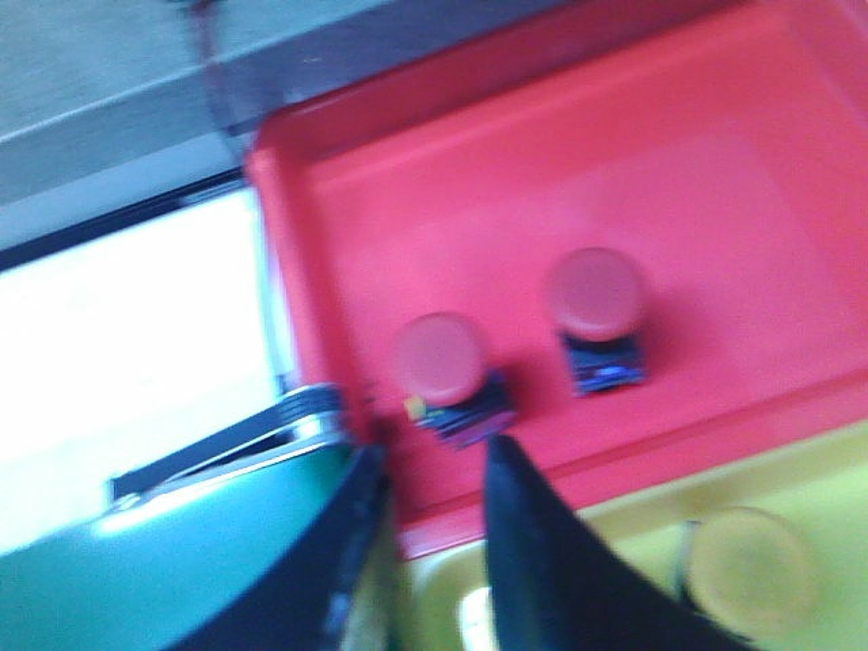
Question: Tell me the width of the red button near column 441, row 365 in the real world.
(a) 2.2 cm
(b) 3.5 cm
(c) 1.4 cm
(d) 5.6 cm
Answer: (b)

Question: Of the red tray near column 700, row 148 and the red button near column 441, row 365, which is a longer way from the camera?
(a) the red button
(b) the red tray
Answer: (b)

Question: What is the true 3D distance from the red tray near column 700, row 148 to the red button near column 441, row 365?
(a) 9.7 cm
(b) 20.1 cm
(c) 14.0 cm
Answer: (b)

